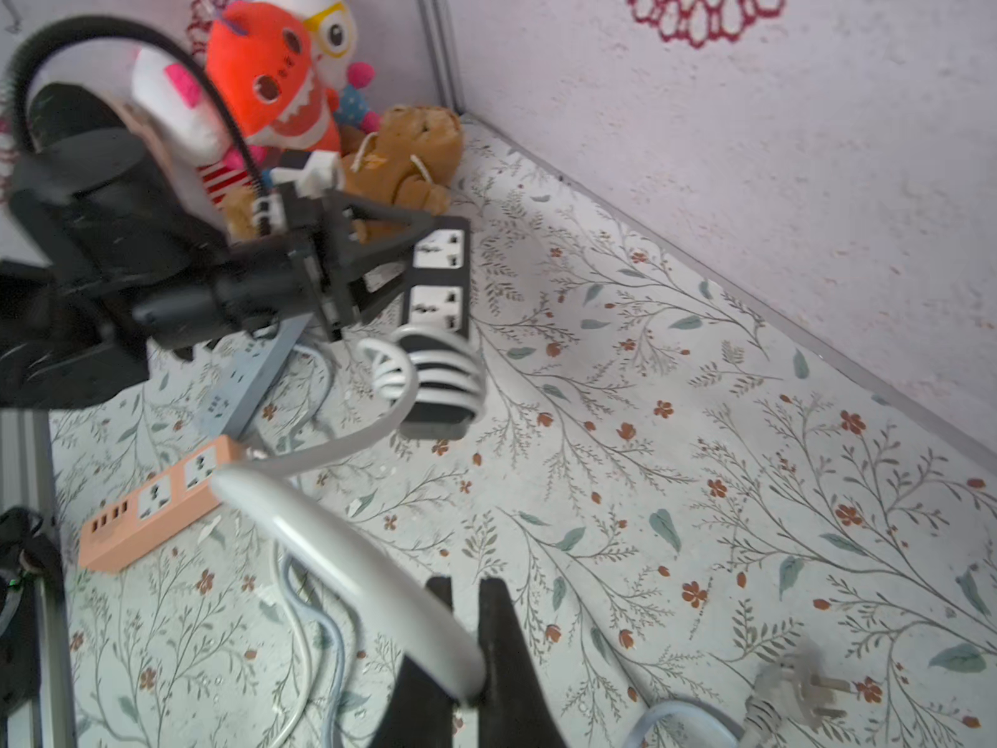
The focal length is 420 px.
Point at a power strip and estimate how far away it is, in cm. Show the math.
Position in the image: (174, 500)
Edges: (146, 483), (177, 532)
Size in the image = sqrt((177 - 146)**2 + (532 - 483)**2) = 58 px
Real size ~ 5.7 cm
Depth = focal length * real size / size in the image = 420 * 5.7 / 58 = 41.3 cm
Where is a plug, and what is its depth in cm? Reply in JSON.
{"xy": [792, 692], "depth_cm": 28.2}
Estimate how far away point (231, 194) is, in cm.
46.7
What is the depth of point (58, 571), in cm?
43.1
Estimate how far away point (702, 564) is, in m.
0.33
